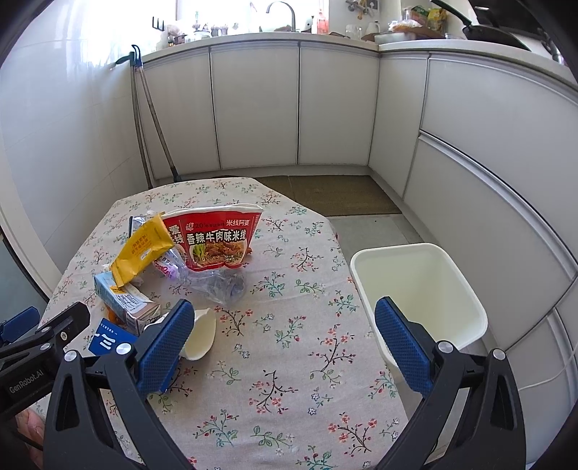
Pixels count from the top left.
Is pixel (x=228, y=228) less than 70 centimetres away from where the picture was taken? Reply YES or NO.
YES.

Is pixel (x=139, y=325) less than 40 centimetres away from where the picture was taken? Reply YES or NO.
YES.

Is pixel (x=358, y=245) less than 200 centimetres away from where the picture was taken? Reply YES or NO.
YES.

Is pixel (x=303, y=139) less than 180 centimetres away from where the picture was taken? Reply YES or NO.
YES.

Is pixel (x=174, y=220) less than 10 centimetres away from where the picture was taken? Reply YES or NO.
NO.

